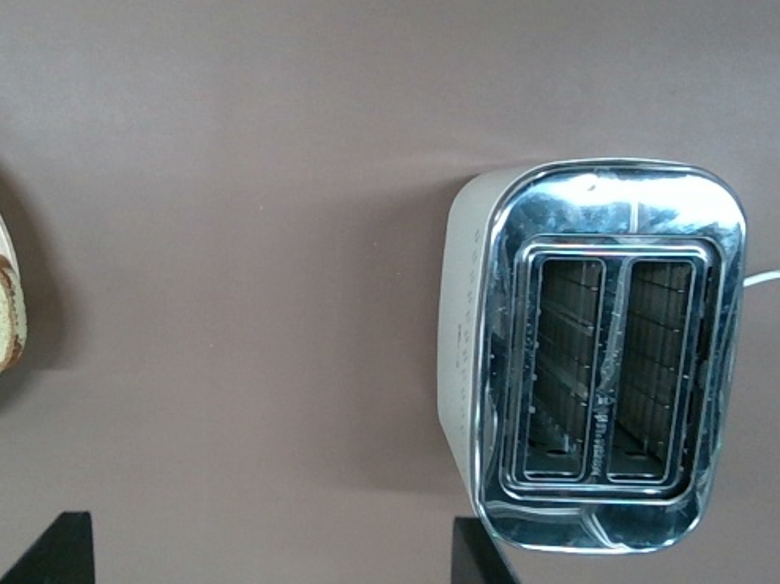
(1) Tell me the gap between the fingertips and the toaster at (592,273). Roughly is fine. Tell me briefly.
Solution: roughly 283 mm
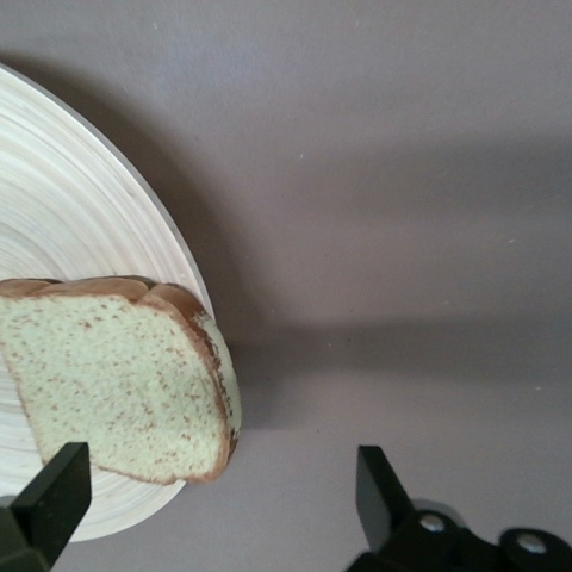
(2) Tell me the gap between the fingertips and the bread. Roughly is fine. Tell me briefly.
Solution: roughly 89 mm
